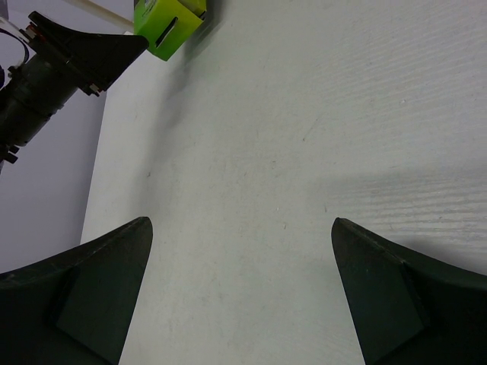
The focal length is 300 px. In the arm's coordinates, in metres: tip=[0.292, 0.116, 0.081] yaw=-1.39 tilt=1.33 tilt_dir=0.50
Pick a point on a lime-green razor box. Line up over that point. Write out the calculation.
Lime-green razor box: pixel (166, 22)
Spot straight below the gripper: (333, 232)
Error right in the image ≈ -0.177 m
Error up in the image ≈ 0.277 m
Image right, in the arm's axes = (cos(yaw), sin(yaw)) = (cos(-1.39), sin(-1.39)) = (0.180, -0.984)
Image up, in the arm's axes = (-sin(yaw), cos(yaw)) = (0.984, 0.180)
Move = error right × image right + error up × image up = -0.177 × (0.180, -0.984) + 0.277 × (0.984, 0.180) = (0.241, 0.224) m
Target = tip + move = (0.292, 0.116) + (0.241, 0.224) = (0.533, 0.340) m
Distance to move = √(0.241² + 0.224²) = 0.329 m
Lined up already (within 0.02 m)? 0.329 ≥ 0.02, so no
